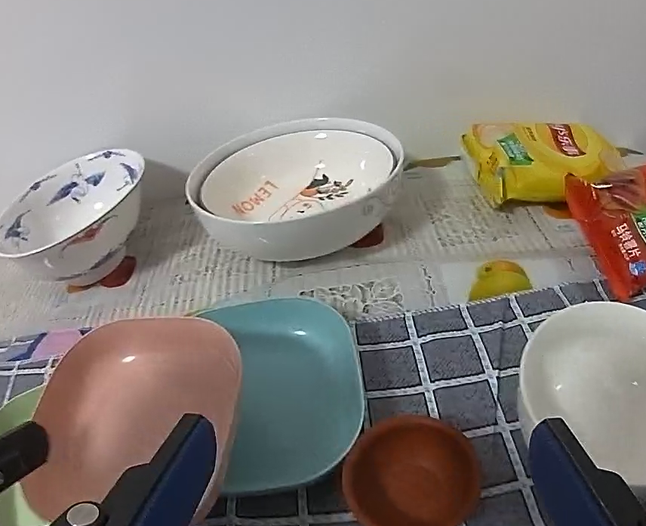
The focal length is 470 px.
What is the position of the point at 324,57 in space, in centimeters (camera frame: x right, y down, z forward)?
(-0.3, -21.6, 45.7)

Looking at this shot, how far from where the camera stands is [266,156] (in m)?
0.48

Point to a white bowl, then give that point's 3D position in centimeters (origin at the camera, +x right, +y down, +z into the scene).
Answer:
[619,388], at (17.9, 7.4, 23.3)

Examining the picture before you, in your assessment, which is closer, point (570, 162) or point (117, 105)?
point (570, 162)

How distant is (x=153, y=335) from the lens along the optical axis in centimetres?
28.3

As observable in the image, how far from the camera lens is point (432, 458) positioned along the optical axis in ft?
0.77

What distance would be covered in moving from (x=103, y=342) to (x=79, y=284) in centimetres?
18.2

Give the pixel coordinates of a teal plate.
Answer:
(295, 388)

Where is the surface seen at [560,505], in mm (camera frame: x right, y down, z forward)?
(51, 52, 81)

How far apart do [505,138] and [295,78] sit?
0.736 ft

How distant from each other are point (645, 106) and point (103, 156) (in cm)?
68.1

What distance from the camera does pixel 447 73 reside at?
0.47m

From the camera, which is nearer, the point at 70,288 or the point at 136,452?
the point at 136,452

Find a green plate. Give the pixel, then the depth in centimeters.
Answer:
[19,410], 28.9 centimeters

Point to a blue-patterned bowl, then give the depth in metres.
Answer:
(72, 215), 0.484 metres

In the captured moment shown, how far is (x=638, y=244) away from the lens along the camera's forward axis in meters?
0.30

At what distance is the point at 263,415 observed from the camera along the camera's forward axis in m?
0.29

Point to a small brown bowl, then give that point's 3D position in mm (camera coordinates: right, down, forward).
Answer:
(412, 479), at (48, 119, 234)

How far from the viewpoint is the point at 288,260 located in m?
0.38

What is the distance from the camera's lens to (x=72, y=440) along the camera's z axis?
250 millimetres

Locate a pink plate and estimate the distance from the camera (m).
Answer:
(136, 396), 0.270 m

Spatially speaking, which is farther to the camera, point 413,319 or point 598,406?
point 413,319

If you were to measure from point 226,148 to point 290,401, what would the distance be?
0.920 ft
